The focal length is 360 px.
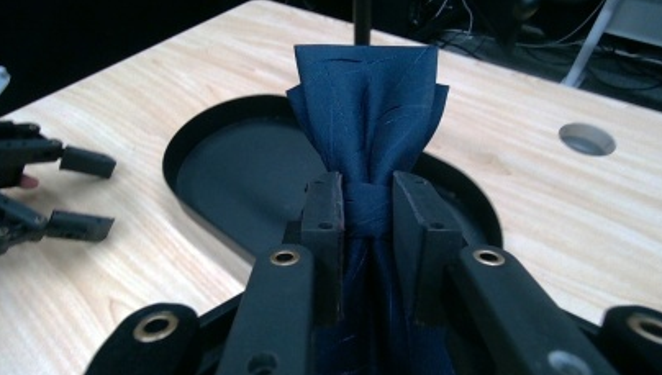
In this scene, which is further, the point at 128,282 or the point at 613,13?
the point at 613,13

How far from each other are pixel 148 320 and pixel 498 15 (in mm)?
1746

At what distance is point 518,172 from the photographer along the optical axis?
316 mm

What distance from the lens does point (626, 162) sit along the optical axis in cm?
31.7

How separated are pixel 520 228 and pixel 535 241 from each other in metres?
0.014

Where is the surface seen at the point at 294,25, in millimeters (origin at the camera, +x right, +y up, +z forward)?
(-56, 248, 545)

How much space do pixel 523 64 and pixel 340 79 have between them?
1772mm

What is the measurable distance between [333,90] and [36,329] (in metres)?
0.269

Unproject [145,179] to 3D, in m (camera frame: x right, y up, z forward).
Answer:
(-0.175, 0.008, 0.336)

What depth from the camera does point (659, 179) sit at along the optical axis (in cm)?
30.2

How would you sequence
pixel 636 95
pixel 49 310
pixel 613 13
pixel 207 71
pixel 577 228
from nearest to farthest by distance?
1. pixel 49 310
2. pixel 577 228
3. pixel 207 71
4. pixel 613 13
5. pixel 636 95

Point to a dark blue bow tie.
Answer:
[366, 108]

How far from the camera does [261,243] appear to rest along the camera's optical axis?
27.9cm

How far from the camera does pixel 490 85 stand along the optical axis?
40.9 cm

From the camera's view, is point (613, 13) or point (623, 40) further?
point (623, 40)

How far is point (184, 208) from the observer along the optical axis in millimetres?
290

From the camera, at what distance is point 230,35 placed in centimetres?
53.3

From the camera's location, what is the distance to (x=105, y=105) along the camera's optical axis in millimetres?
423
